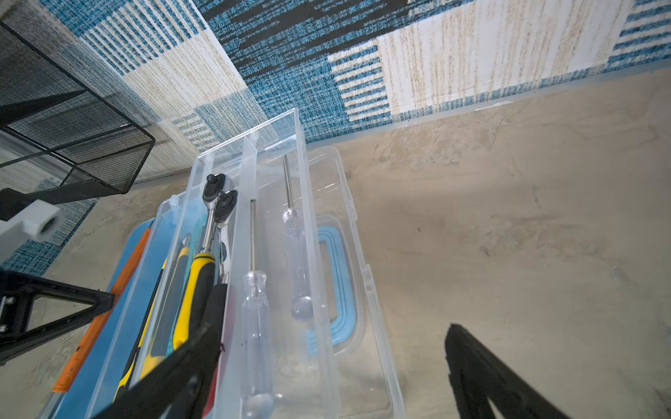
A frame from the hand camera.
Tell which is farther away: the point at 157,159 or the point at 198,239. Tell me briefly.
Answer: The point at 157,159 is more distant.
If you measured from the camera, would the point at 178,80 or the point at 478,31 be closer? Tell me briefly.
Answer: The point at 478,31 is nearer.
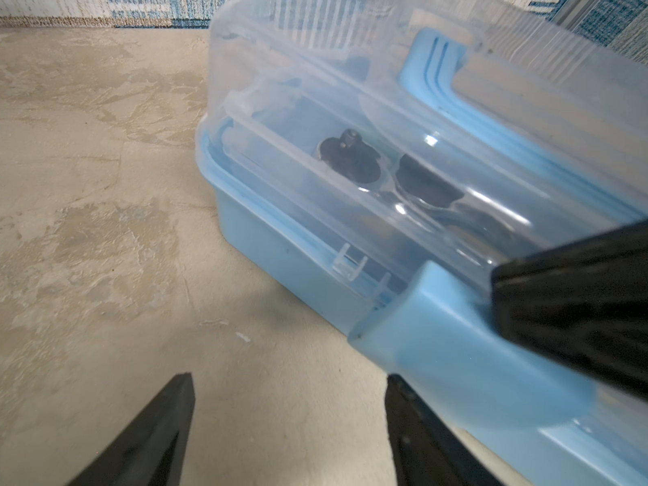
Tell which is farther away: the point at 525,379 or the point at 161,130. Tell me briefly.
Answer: The point at 161,130 is more distant.
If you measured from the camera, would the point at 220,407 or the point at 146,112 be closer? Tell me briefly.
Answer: The point at 220,407 is nearer.
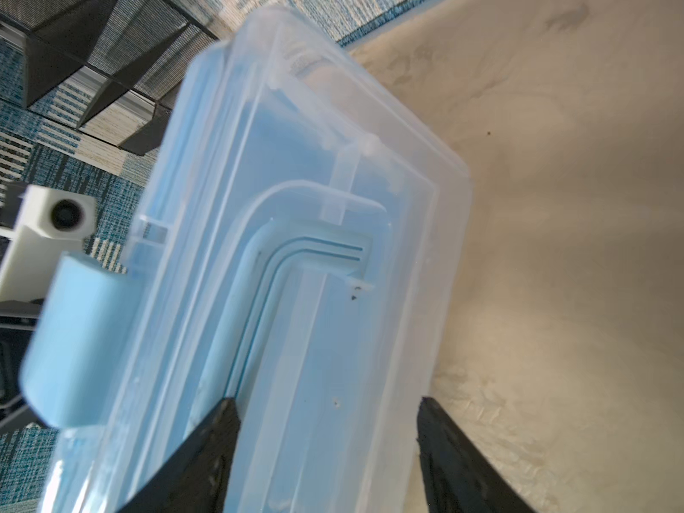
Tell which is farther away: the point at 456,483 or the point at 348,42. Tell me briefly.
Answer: The point at 348,42 is more distant.
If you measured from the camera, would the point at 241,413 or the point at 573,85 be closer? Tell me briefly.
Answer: The point at 241,413 is nearer.
